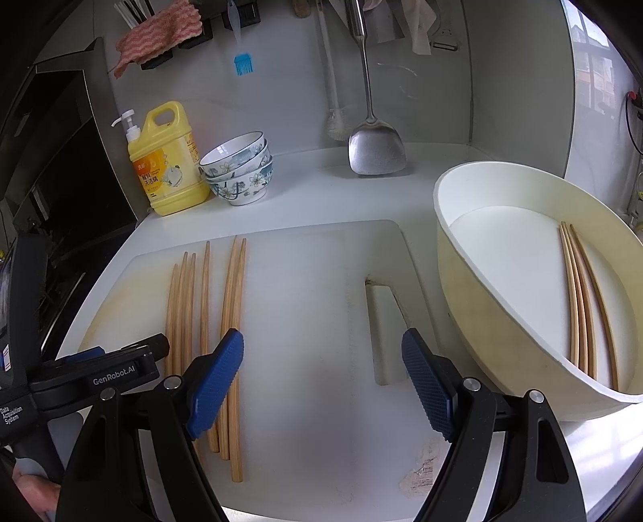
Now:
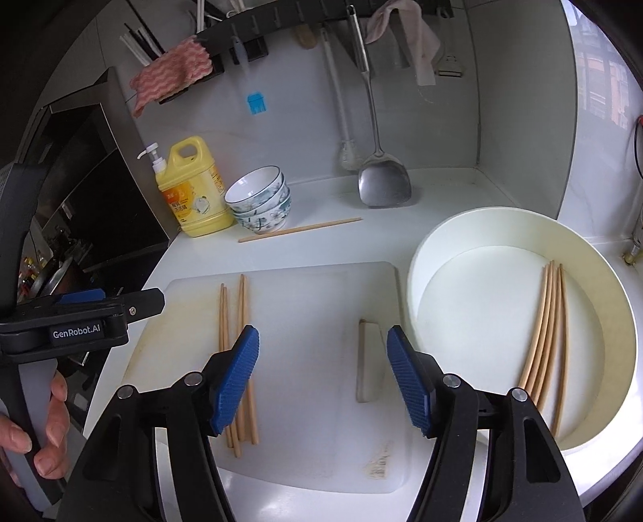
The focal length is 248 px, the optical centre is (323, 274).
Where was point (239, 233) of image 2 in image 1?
[213, 208]
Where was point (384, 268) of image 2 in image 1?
[387, 226]
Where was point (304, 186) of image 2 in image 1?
[287, 158]
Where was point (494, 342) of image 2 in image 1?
[532, 297]
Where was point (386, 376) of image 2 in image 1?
hidden
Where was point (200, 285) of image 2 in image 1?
[165, 257]
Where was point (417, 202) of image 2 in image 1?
[412, 173]
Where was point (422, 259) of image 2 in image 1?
[441, 199]
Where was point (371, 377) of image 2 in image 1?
[392, 350]
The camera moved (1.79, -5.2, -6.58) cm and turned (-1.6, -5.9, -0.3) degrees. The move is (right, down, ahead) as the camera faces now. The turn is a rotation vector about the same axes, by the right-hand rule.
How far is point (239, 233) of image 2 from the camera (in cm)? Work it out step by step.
Same point in image 1: (213, 208)
Lens distortion: too large to triangulate
Estimated depth ≈ 49.8 cm
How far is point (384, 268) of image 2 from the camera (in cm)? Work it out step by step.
Same point in image 1: (387, 226)
Lens distortion: small
With the camera's turn undone = (387, 226) rotated by (1.6, 5.9, 0.3) degrees = (416, 217)
Parallax in y = 217 − 268 = -51 px
Pixels from centre = 217 − 274 = -57 px
Depth = (focal length × move down − pixels from centre × move ahead) / parallax = (248 × (-5.2) − (-57) × (-6.58)) / (-51) = (-1289.6 − 375.06) / (-51) = -1664.66 / (-51) = 32.6 cm
